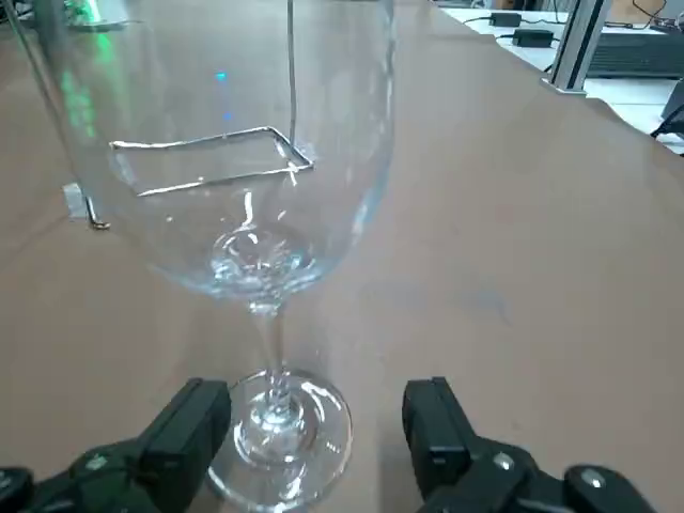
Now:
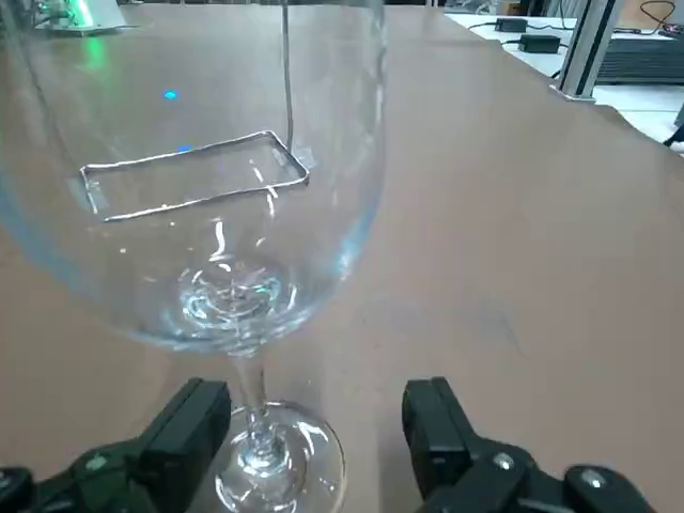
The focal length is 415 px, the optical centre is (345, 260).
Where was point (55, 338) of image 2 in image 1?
[79, 315]
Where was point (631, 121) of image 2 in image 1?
[620, 114]
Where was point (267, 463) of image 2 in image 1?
[282, 419]
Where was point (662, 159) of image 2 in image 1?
[648, 150]
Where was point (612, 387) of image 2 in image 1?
[595, 356]
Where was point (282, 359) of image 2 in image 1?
[292, 333]
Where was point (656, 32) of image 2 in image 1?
[648, 27]
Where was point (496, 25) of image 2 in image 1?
[490, 19]
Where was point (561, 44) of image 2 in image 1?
[554, 38]
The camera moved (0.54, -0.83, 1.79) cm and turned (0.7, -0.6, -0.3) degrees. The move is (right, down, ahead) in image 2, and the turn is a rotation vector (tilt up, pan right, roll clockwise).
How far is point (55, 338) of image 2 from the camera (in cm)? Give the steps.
Same point in image 1: (79, 315)
Lens distortion: small
Corrected for the turn = (79, 315) rotated by (-0.7, 0.6, 0.3) degrees = (84, 318)
Disparity in x = 84 - 55 = 29 px
Pixels from centre = 84 - 345 = -261 px
Depth = (focal length * move right - pixels from centre * move ahead) / disparity = (415 * 0.54 - (-261) * 1.79) / 29 = (224.1 - (-467.19)) / 29 = 691.29 / 29 = 23.8 cm
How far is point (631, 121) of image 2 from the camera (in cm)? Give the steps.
Same point in image 1: (620, 114)
Lens distortion: small
Corrected for the turn = (620, 114) rotated by (-0.7, 0.6, 0.3) degrees = (626, 120)
Disparity in x = 626 - 631 = -5 px, too small to triangulate
Depth ~ 58.8 cm
